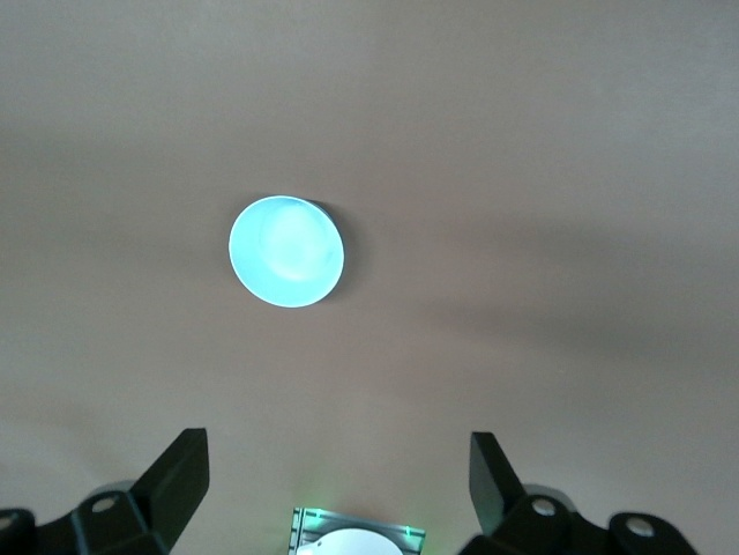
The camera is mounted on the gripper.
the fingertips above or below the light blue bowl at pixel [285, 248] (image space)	below
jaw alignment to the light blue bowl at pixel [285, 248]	left by 8.2 centimetres; up by 5.5 centimetres
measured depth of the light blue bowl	49.4 centimetres
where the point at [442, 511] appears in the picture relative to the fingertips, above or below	below
